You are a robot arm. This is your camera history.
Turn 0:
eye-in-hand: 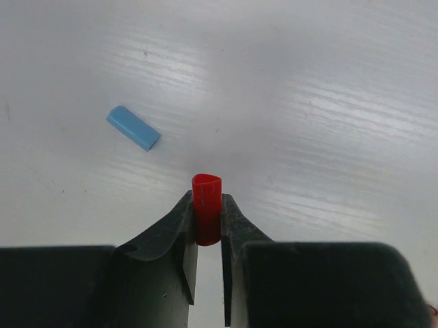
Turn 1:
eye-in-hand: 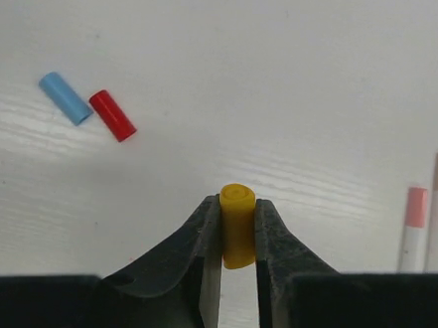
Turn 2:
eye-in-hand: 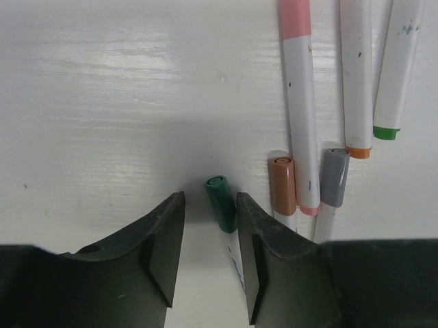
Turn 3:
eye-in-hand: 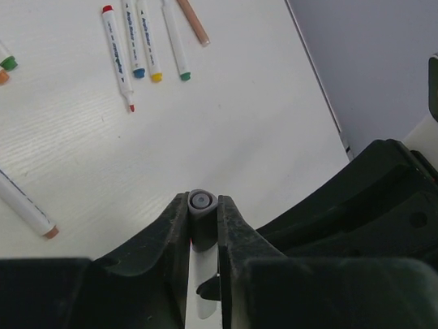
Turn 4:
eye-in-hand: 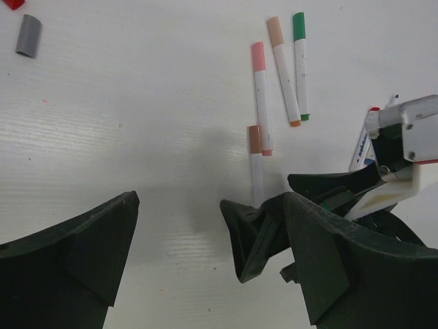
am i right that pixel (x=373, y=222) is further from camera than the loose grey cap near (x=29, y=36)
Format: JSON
{"value": false}
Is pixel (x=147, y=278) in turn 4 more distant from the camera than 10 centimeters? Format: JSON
{"value": true}
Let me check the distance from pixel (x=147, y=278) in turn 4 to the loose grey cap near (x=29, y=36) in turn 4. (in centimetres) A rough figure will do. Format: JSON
{"value_cm": 23}
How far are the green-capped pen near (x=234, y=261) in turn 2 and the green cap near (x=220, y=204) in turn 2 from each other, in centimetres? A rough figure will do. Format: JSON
{"value_cm": 5}
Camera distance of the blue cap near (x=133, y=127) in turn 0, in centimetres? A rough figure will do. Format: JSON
{"value_cm": 16}
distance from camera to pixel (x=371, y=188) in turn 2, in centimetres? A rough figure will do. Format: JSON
{"value_cm": 15}
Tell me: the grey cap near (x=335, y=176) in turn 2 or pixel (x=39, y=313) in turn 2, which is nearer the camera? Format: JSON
{"value": "pixel (x=39, y=313) in turn 2"}
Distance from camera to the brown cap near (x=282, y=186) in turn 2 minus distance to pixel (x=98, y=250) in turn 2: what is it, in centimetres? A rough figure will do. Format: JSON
{"value_cm": 7}
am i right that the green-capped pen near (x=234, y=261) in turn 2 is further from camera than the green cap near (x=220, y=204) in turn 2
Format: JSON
{"value": true}
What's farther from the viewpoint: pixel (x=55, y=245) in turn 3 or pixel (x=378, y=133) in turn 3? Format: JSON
{"value": "pixel (x=378, y=133) in turn 3"}
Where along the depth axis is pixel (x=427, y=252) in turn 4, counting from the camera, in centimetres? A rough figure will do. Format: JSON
{"value_cm": 6}
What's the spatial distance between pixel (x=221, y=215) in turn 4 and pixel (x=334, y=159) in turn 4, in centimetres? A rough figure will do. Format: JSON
{"value_cm": 16}
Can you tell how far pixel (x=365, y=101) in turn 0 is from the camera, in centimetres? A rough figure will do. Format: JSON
{"value_cm": 15}
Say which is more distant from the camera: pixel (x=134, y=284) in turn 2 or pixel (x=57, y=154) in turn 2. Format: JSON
{"value": "pixel (x=57, y=154) in turn 2"}
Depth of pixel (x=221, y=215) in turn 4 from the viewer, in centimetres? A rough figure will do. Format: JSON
{"value_cm": 29}
